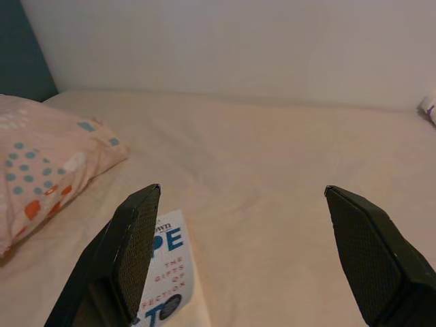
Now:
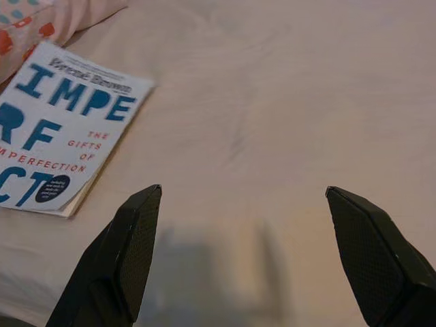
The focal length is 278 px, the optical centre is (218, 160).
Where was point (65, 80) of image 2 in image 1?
hidden
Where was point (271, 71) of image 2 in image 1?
[249, 238]
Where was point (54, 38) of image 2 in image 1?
[70, 194]
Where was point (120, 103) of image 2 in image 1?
hidden
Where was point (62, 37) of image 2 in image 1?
[76, 191]
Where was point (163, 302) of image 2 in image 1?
out of view
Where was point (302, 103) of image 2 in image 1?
[275, 272]
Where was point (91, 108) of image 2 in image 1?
hidden
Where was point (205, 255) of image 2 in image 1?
out of view
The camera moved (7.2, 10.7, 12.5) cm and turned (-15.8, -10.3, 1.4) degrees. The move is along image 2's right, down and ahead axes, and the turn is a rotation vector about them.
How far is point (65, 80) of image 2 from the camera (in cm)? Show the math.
Same point in image 1: hidden, so can't triangulate
Estimated depth ≈ 30.9 cm
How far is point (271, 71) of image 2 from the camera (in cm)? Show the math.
Same point in image 1: (249, 238)
Lens distortion: small
With the camera's turn undone = (249, 238) rotated by (15.8, 10.3, -1.4) degrees = (300, 159)
Shift in y = 159 - 71 = 88 px
Pixels from centre = 159 - 160 = -1 px
Depth = (focal length * move down - pixels from centre * move ahead) / shift = (278 * 10.7 - (-1) * 12.5) / 88 = (2974.6 - (-12.5)) / 88 = 2987.1 / 88 = 33.9 cm
